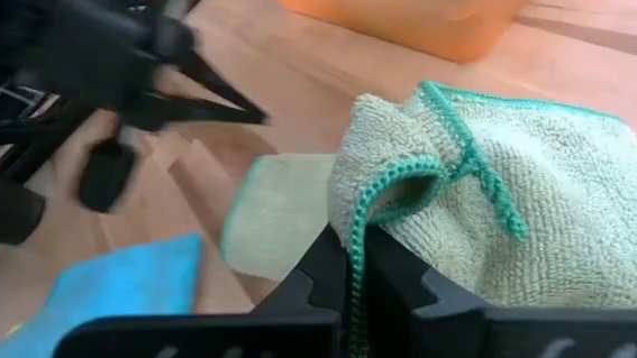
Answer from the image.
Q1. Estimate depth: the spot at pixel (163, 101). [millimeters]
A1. The photo places the spot at pixel (163, 101) at a depth of 229 mm.

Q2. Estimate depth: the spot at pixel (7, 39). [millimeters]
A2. The photo places the spot at pixel (7, 39) at a depth of 181 mm.

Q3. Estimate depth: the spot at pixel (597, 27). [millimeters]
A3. The photo places the spot at pixel (597, 27) at a depth of 226 mm.

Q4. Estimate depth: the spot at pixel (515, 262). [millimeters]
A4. The photo places the spot at pixel (515, 262) at a depth of 109 mm.

